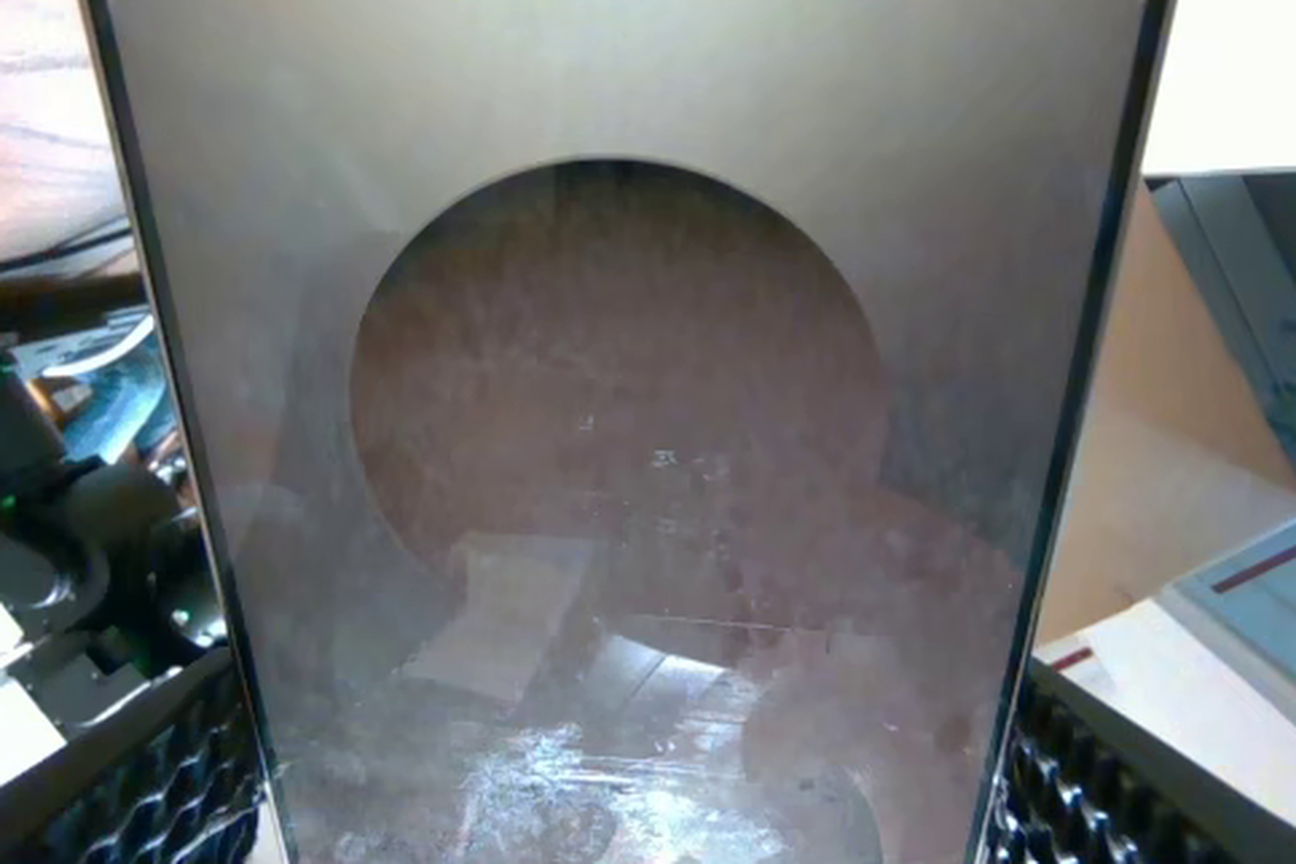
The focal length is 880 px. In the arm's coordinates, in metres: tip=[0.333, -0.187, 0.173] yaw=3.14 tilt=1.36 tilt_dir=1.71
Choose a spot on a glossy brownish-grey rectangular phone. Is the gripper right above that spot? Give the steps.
Glossy brownish-grey rectangular phone: pixel (631, 189)
Going straight down, the gripper lands at: (621, 697)
Gap right in the picture ≈ 0.030 m
Gap up in the picture ≈ 0.014 m
Picture right, in the arm's axes = (cos(yaw), sin(yaw)) = (cos(3.14), sin(3.14)) = (-1.000, 0.002)
Picture up, in the arm's axes = (-sin(yaw), cos(yaw)) = (-0.002, -1.000)
Move = gap right * picture right + gap up * picture up = 0.030 * (-1.000, 0.002) + 0.014 * (-0.002, -1.000) = (-0.030, -0.014) m
Goal = tip + move = (0.333, -0.187) + (-0.030, -0.014) = (0.303, -0.201) m
Distance to move = sqrt((-0.030)^2 + (-0.014)^2) = 0.033 m
Lined up (within 0.02 m)? 0.033 >= 0.02, so no
